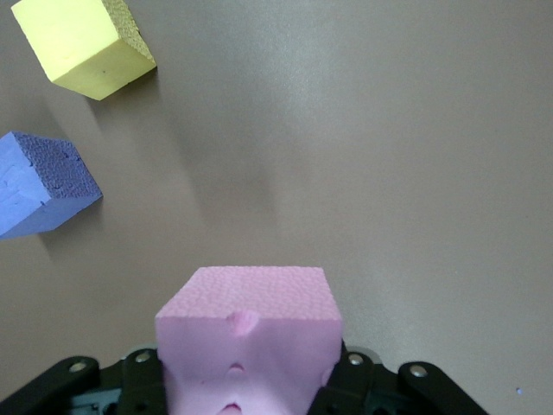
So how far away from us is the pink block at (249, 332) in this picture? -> 10 centimetres.
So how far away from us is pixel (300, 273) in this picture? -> 14 centimetres.
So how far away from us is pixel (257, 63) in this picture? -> 28 centimetres.
